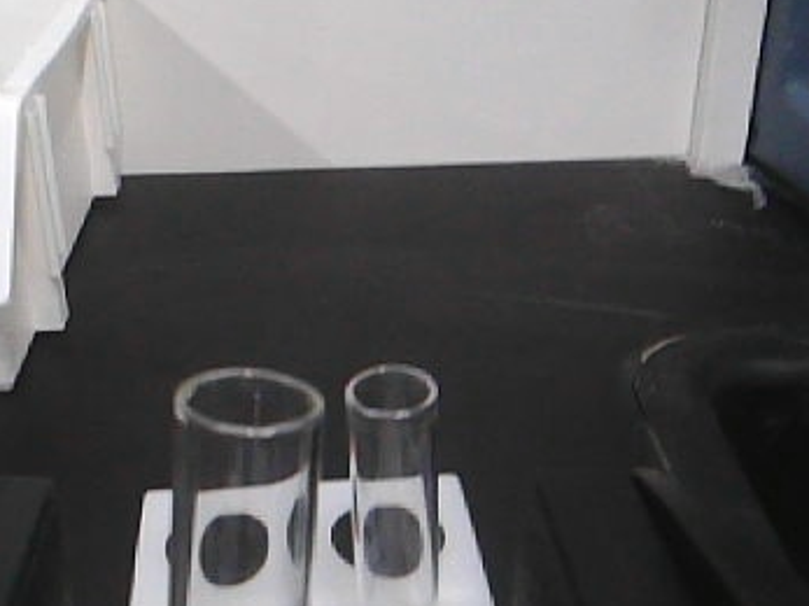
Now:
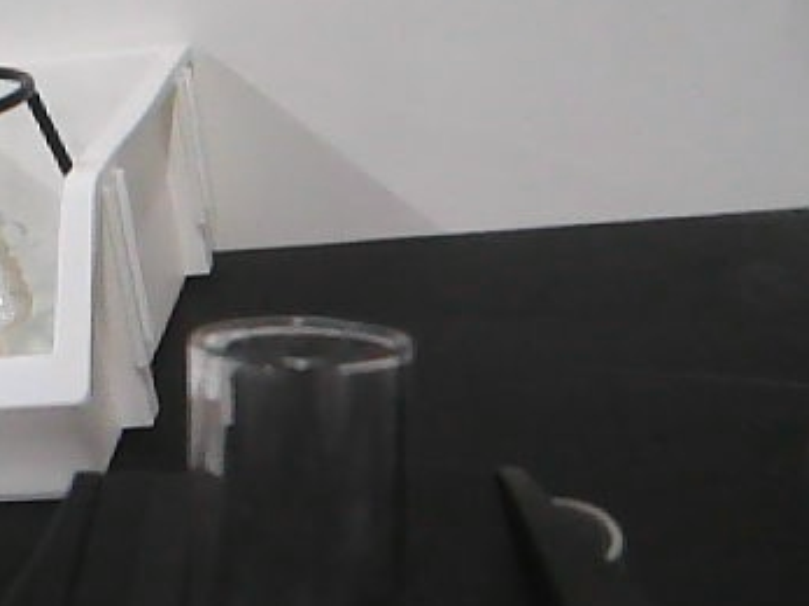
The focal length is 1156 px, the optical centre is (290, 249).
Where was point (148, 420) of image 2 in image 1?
[58, 324]
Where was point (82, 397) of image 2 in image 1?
[2, 301]
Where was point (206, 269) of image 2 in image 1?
[113, 190]
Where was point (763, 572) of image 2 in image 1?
[575, 459]
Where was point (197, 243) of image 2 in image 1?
[105, 166]
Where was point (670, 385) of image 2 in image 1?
[517, 307]
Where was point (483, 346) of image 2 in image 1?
[361, 268]
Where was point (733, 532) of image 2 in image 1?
[555, 427]
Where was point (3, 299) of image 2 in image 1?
out of view
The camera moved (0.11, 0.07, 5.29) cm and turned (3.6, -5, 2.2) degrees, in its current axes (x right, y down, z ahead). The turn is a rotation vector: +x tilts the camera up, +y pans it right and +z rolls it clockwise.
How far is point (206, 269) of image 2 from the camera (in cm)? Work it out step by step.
In image 1: (113, 190)
Lens distortion: small
With the camera's turn undone = (113, 190) rotated by (-3.6, 5, -2.2) degrees = (215, 268)
Parallax in x = 215 - 206 = 9 px, too small to triangulate
Depth by eye ≈ 56.8 cm
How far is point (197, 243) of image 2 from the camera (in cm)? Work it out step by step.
In image 1: (105, 166)
Lens distortion: small
With the camera's turn undone = (105, 166) rotated by (-3.6, 5, -2.2) degrees = (206, 244)
Parallax in x = 206 - 197 = 9 px, too small to triangulate
Depth by eye ≈ 56.0 cm
